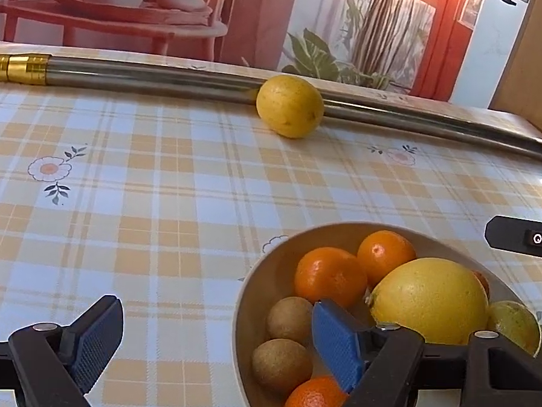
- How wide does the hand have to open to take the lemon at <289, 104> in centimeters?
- Just about 5.9 centimeters.
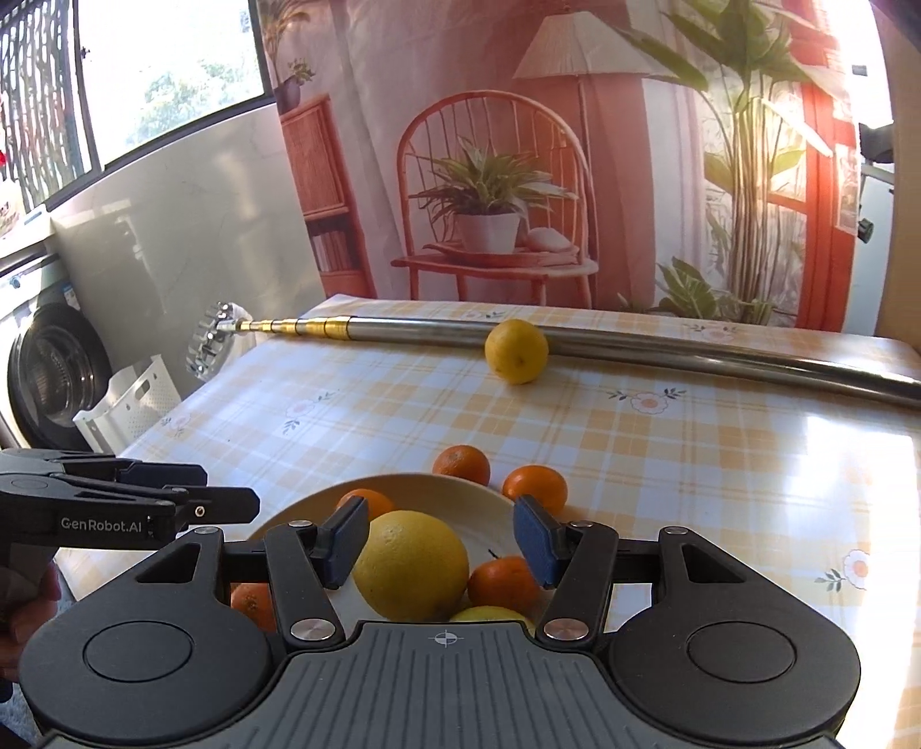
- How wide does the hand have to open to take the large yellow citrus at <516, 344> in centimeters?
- Just about 5.5 centimeters.
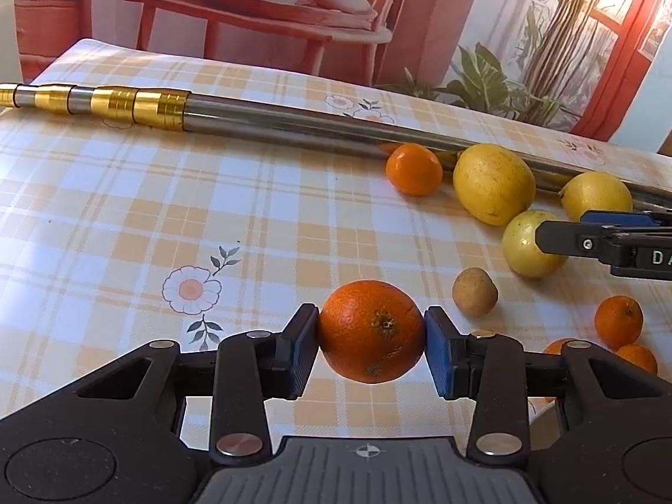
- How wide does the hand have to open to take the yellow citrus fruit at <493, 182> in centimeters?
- Just about 5.7 centimeters.
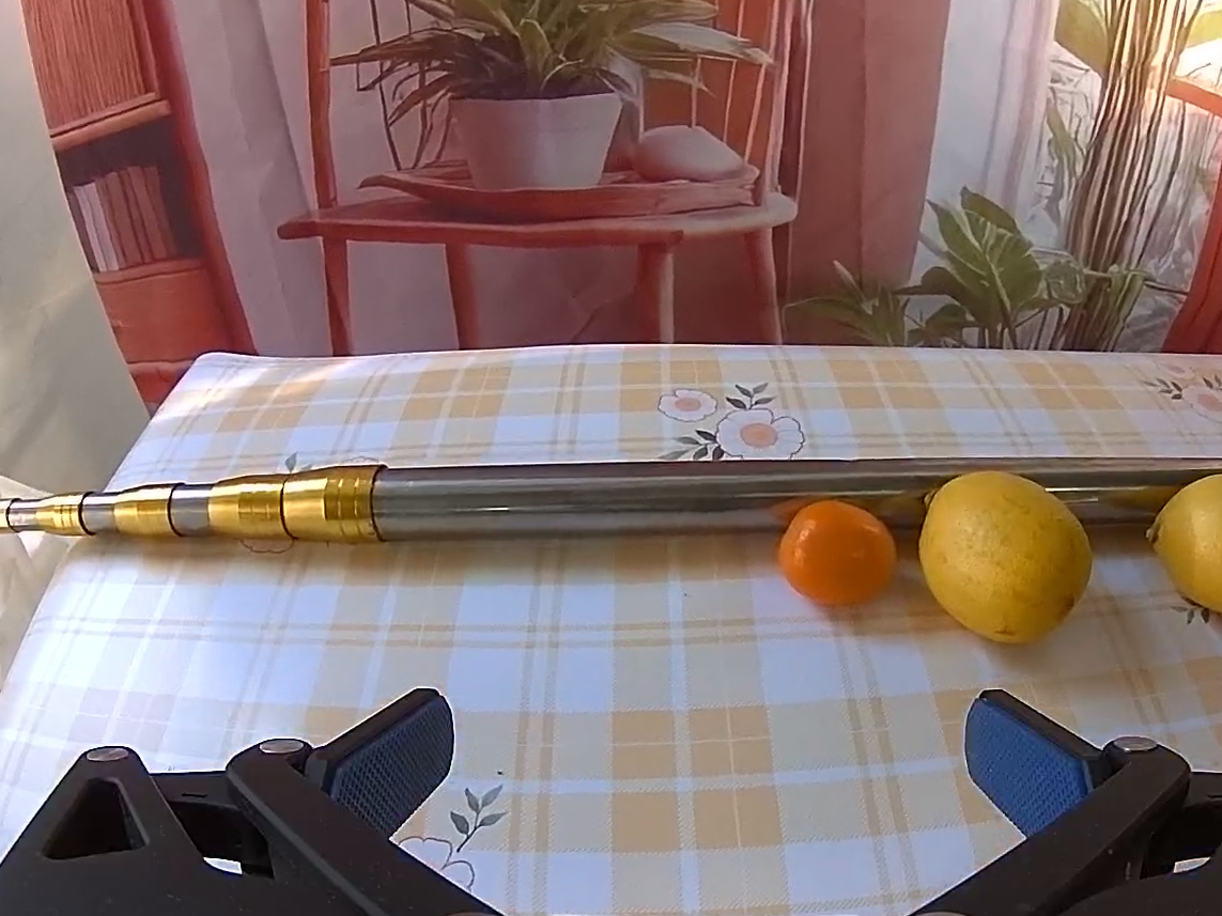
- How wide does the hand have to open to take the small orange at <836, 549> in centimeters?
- Just about 4.1 centimeters.
